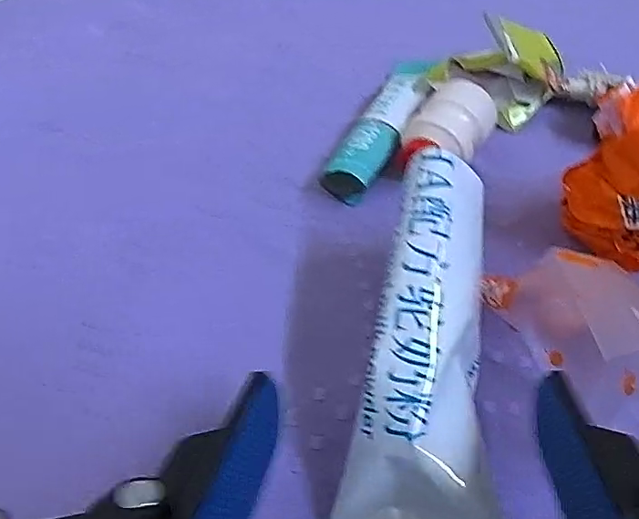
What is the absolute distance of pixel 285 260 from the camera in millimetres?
176

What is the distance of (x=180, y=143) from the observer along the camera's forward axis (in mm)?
222

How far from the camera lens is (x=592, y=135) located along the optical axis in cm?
20.3

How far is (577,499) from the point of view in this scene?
0.083 m

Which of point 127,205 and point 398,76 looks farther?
point 398,76

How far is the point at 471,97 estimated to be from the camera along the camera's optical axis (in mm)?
186

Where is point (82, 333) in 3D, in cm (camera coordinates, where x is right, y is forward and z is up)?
(-7.5, 16.5, -2.3)

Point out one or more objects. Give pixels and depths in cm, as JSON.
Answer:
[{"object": "crumpled orange wrapper", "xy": [632, 195], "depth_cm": 13.2}, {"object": "green packet", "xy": [513, 67], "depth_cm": 18.9}, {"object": "teal tube", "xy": [375, 140], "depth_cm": 18.9}, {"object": "white tube", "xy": [427, 350], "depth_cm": 11.5}]

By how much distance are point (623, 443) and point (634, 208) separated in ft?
0.250

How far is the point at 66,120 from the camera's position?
9.65 inches

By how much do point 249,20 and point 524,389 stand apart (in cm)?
24.6

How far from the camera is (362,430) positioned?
116 mm

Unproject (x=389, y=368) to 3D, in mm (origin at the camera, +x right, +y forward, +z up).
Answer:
(14, 115, -23)

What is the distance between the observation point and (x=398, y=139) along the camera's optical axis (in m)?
0.194

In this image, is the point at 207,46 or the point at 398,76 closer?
the point at 398,76

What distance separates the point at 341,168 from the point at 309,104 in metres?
0.062

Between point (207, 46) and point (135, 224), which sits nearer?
point (135, 224)

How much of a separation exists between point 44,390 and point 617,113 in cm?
18.0
